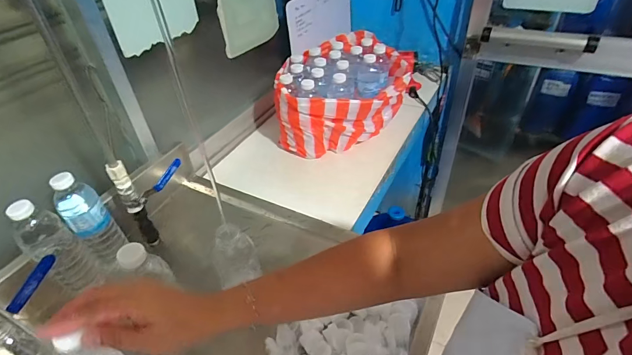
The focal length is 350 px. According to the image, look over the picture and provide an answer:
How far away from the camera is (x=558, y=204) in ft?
0.832

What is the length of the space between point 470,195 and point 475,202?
1685 millimetres

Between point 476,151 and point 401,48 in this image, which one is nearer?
point 401,48

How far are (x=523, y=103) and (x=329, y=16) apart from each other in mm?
1437

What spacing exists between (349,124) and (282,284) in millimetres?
569

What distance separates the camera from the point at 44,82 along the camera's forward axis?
73.3 cm

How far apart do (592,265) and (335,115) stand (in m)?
0.668

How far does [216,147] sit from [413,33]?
2.593ft

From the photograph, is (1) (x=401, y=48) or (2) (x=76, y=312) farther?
(1) (x=401, y=48)

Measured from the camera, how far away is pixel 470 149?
2.179 meters

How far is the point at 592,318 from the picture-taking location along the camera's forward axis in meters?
0.214

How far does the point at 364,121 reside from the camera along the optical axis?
89.8 cm

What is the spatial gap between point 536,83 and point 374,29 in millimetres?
1254

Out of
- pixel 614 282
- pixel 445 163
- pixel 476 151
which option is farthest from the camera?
pixel 476 151

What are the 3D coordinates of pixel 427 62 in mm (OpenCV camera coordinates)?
(401, -414, 1291)

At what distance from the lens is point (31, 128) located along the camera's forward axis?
72.8 cm

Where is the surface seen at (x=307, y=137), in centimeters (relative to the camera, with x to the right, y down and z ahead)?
(-2.1, -10.1, 88.8)

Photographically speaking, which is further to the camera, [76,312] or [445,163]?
[445,163]

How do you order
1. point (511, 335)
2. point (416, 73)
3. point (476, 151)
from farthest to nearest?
point (476, 151), point (416, 73), point (511, 335)

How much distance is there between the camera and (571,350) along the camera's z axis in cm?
22.1

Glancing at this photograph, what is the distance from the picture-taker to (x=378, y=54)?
95.0 cm

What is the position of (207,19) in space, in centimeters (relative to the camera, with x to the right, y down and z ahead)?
(-34.8, -50.6, 113.3)

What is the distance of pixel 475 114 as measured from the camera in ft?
6.711
